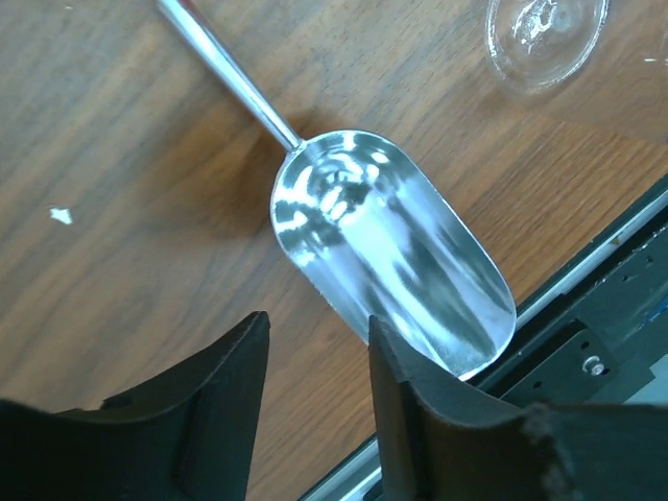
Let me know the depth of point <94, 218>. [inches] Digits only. 6.4
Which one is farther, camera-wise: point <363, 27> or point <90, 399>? point <90, 399>
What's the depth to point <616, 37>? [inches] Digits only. 7.3
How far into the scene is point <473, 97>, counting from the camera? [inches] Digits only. 7.1
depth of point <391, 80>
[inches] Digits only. 6.6
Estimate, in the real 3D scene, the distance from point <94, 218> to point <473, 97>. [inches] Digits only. 6.7
